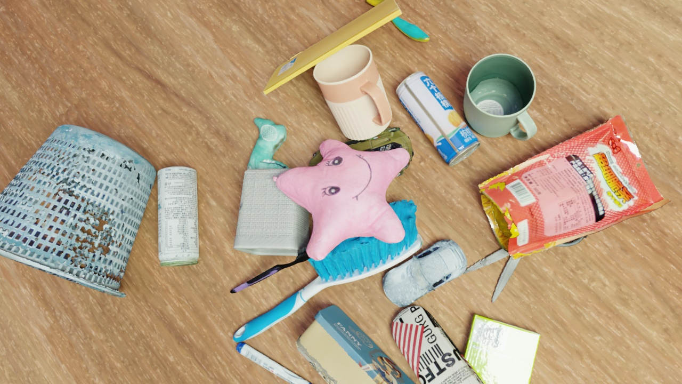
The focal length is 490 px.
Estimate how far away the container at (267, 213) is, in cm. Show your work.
Edge pixels: (271, 168), (271, 255)
Actual size ≈ 12.4 cm
Size in the image = 255 - 168 = 87 px
Depth = focal length × actual size / size in the image = 490 × 12.4 / 87 = 69.8 cm
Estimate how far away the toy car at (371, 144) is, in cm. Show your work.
Edge pixels: (312, 154), (412, 148)
Actual size ≈ 14.5 cm
Size in the image = √((412 - 312)² + (154 - 148)²) = 100 px
Depth = focal length × actual size / size in the image = 490 × 14.5 / 100 = 71.0 cm
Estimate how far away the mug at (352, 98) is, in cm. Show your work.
Edge pixels: (336, 52), (377, 135)
Actual size ≈ 12.7 cm
Size in the image = √((377 - 336)² + (135 - 52)²) = 93 px
Depth = focal length × actual size / size in the image = 490 × 12.7 / 93 = 66.9 cm
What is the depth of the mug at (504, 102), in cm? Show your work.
Edge pixels: (498, 53), (498, 137)
Actual size ≈ 11.1 cm
Size in the image = 137 - 53 = 84 px
Depth = focal length × actual size / size in the image = 490 × 11.1 / 84 = 64.8 cm
